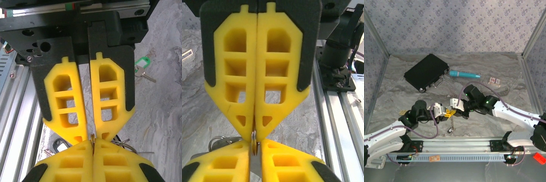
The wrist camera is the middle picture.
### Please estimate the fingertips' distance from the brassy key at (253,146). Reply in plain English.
Measured from the fingertips, the brassy key at (253,146) is 1.4 cm away.

